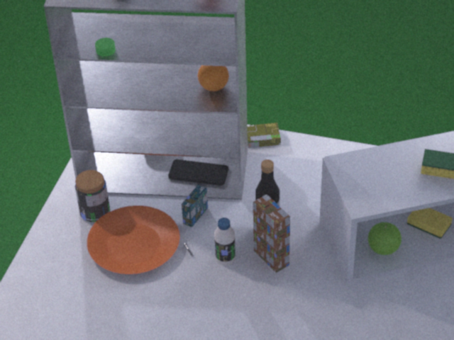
* **the spot at (319, 92) vs the spot at (135, 128) nearer:** the spot at (135, 128)
* **range to the plate at pixel (133, 239):** 9 ft
* **the spot at (45, 67) / the spot at (135, 128) distance:** 6 ft
* **the phone at pixel (198, 172) depth from viewpoint:** 9 ft
* **nearer to lens (the spot at (45, 67) / the bottle at pixel (225, 242)):** the bottle at pixel (225, 242)
